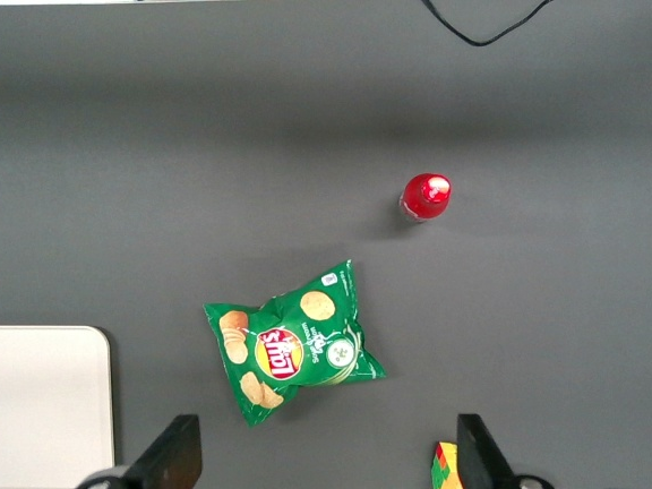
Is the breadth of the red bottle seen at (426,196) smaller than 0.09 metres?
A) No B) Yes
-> B) Yes
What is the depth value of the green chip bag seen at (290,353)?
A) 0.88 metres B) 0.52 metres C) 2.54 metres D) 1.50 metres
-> B) 0.52 metres
